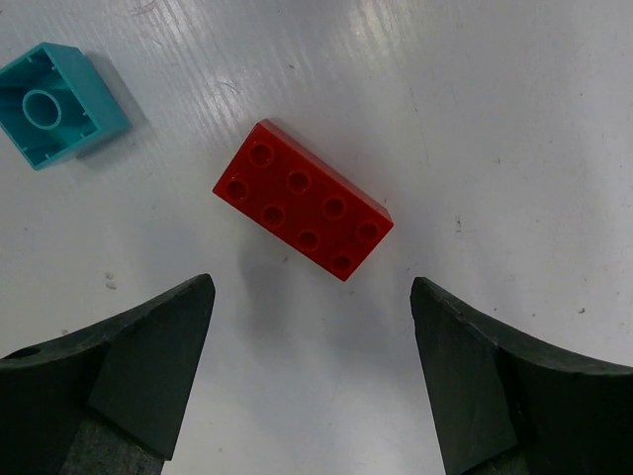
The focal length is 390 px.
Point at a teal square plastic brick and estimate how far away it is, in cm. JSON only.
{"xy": [62, 103], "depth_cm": 13.0}
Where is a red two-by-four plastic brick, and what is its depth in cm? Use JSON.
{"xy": [303, 213], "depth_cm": 14.6}
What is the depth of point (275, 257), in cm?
17.3
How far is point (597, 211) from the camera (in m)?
0.163
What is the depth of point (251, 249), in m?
0.171
